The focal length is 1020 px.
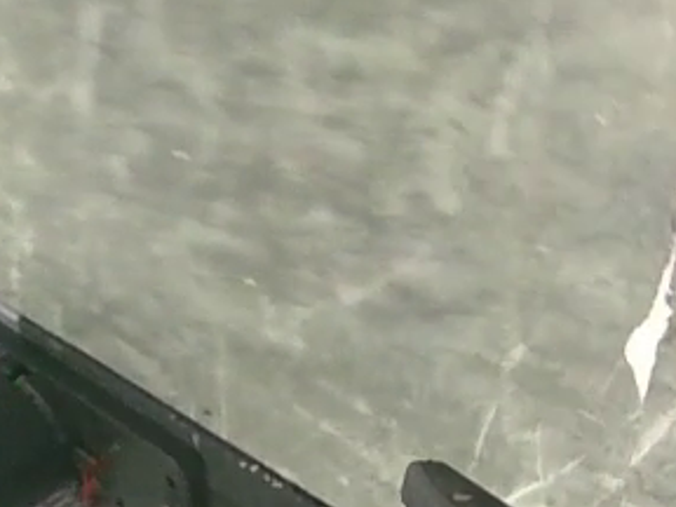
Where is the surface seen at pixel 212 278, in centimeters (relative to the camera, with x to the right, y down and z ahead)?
(-4.2, 0.8, 33.2)

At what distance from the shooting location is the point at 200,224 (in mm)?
322

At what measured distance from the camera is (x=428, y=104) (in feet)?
0.797

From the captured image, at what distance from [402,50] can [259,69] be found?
48 mm

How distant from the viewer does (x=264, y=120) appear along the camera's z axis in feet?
0.925

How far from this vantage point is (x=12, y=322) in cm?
45.2

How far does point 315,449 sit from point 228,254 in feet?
0.238

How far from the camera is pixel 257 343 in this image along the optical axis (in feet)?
1.093

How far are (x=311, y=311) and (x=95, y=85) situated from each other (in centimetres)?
10.2

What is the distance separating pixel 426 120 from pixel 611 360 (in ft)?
0.226

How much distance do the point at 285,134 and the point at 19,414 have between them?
0.709 ft

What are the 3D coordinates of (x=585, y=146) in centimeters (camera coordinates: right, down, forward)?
(4.9, -2.1, 22.1)

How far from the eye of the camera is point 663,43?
0.662 ft

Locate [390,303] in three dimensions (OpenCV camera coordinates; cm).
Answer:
(1.3, 1.4, 28.2)

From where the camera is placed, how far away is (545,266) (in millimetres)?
241

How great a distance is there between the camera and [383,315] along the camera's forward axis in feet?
0.937

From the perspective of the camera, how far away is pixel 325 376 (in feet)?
1.037
